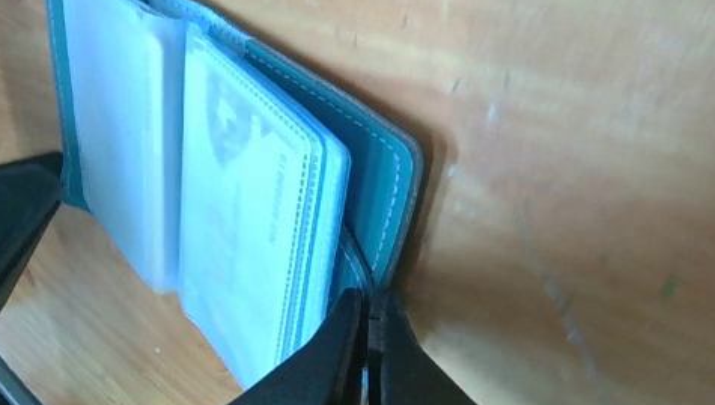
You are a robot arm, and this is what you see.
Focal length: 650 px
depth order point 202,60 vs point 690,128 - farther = point 202,60
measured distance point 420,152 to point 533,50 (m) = 0.032
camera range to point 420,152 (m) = 0.133
